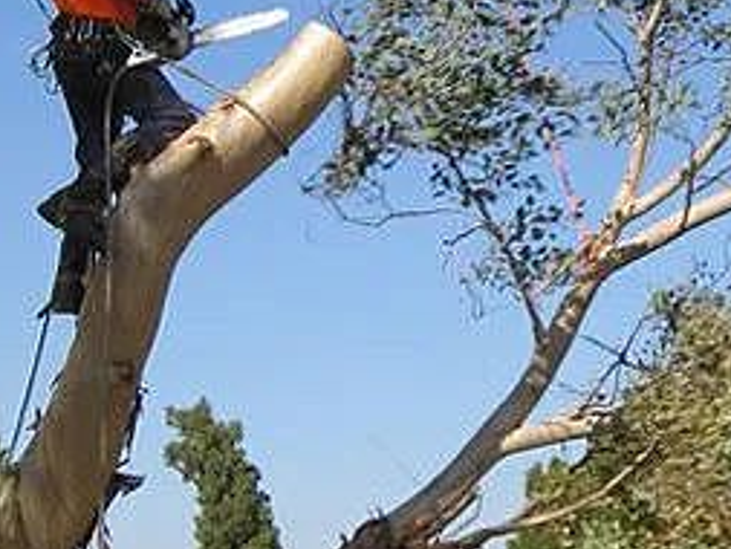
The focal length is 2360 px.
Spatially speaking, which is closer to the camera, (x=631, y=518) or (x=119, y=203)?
(x=119, y=203)

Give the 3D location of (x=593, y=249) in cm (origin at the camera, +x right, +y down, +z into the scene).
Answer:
(96, -10, 988)

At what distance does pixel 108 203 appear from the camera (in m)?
6.56

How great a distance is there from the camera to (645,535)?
345 inches

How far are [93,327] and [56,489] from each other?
30.4 inches

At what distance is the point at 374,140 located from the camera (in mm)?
10057

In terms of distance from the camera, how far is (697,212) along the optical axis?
32.4ft

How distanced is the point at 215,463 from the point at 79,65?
78.8ft

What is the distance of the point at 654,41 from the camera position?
9.98 m

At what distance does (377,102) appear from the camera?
9.90m

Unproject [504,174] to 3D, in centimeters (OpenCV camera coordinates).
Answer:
(59, -42, 1002)

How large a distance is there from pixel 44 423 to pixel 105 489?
286 mm

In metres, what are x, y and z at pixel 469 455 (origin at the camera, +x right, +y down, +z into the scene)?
(0.42, 0.72, 9.53)

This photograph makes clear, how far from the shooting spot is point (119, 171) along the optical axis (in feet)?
21.8

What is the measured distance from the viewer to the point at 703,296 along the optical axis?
9.29m

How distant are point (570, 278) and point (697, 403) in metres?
1.24

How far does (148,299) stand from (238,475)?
958 inches

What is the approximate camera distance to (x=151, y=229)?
20.6ft

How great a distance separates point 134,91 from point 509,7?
333cm
